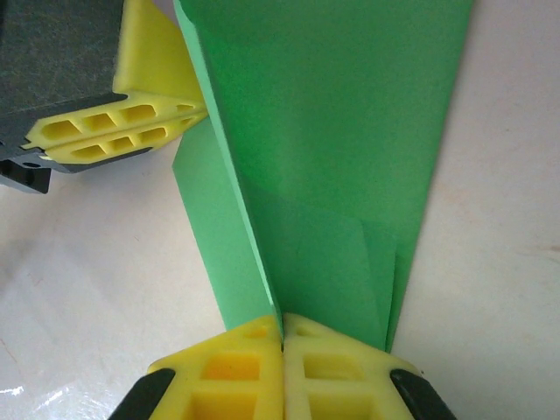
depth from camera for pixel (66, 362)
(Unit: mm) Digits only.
170
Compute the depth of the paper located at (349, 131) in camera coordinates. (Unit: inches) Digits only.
3.7
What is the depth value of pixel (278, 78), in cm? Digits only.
10.1
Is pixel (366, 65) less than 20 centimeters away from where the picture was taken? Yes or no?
Yes
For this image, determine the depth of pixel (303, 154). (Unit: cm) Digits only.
9.9
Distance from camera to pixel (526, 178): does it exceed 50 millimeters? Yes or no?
Yes
